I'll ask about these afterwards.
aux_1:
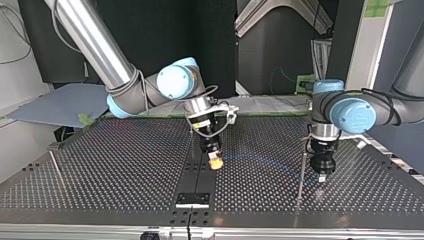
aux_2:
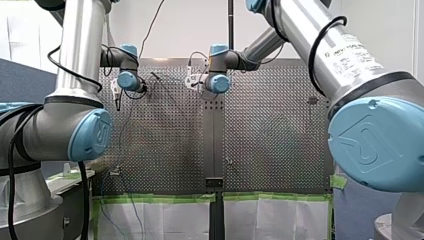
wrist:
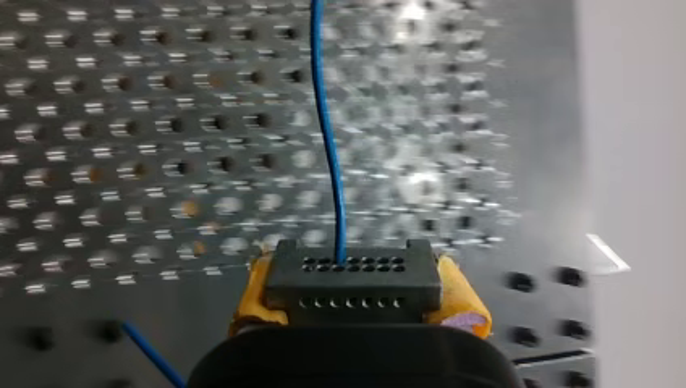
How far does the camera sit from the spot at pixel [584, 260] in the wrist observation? ~27.1 cm
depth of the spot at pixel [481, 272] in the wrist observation ~26.1 cm
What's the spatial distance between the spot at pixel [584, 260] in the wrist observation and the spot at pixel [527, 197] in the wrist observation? ~5.0 cm
